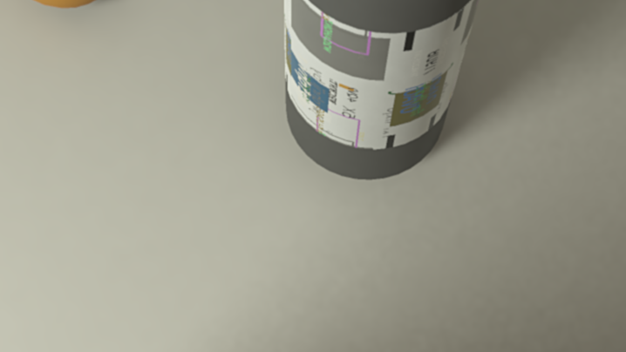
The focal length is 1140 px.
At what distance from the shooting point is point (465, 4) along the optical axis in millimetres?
470

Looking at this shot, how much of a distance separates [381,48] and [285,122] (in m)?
0.152

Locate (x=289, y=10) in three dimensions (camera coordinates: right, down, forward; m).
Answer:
(-0.011, -0.074, 0.507)

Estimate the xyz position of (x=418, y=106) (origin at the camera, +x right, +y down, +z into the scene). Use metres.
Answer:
(0.050, -0.033, 0.538)

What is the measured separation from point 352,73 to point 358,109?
0.034 metres

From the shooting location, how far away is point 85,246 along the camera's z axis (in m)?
0.591

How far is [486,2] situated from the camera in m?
0.652

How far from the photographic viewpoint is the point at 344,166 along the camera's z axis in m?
0.596

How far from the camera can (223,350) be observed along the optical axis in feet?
1.870

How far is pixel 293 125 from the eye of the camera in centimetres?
60.5

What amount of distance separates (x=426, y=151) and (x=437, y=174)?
14 millimetres

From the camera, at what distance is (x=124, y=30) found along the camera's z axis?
2.103 ft

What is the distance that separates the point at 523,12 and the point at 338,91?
178 millimetres

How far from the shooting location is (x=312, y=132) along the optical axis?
1.906 ft

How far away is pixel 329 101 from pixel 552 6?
0.609 ft

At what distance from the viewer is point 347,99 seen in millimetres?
526

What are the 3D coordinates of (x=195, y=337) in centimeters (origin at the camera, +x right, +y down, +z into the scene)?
(-5.9, 8.1, 57.3)
